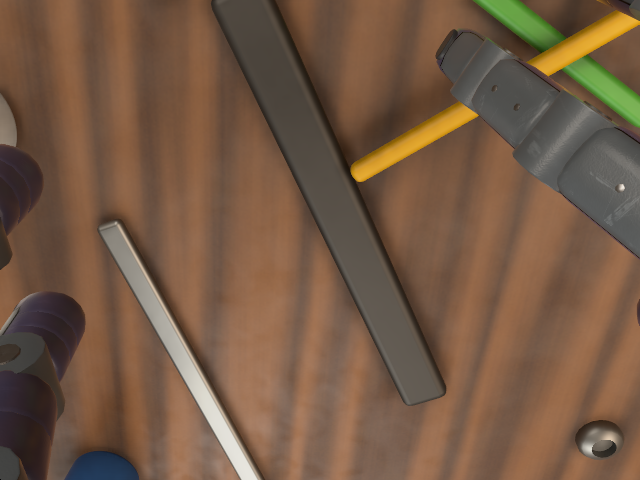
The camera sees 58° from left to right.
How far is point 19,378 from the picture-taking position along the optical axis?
0.431 feet

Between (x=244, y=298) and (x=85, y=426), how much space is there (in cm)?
20.7

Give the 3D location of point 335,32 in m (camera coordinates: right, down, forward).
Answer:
(0.010, -0.130, 0.359)

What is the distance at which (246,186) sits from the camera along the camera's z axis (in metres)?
0.407

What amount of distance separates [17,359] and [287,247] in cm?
29.4

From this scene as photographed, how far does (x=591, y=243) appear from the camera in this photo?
41.1 cm

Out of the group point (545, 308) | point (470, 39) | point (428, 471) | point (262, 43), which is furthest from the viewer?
point (428, 471)

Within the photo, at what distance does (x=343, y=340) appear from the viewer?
46.0 cm

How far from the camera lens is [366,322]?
435 millimetres

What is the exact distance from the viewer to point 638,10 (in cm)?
13.7

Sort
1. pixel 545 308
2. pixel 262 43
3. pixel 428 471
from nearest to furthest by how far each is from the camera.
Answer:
1. pixel 262 43
2. pixel 545 308
3. pixel 428 471

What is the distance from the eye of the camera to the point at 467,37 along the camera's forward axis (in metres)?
0.195

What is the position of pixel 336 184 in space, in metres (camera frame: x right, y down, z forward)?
(0.011, -0.037, 0.387)

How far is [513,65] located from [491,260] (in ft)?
0.889

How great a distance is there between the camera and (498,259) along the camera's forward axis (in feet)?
1.380

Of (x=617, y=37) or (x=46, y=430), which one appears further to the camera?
(x=617, y=37)

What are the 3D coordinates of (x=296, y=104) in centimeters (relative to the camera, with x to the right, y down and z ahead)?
(-1.5, -8.6, 36.5)

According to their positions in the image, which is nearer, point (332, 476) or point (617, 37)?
point (617, 37)

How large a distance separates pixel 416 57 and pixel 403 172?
0.076 meters

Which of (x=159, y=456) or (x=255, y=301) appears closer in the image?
(x=255, y=301)

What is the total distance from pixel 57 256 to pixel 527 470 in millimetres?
435

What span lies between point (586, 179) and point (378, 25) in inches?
9.72

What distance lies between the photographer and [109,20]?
0.364 m
